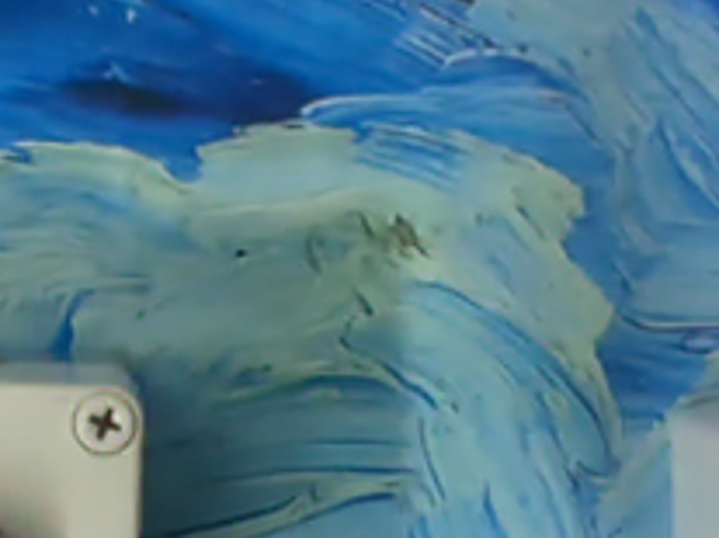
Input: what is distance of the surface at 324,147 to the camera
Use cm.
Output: 37cm.
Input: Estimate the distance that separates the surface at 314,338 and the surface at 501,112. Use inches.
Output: 3in.
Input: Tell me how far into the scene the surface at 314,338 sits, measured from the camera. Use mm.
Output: 369mm.
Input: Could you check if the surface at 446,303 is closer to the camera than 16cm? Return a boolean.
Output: False
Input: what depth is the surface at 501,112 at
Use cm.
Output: 37cm.
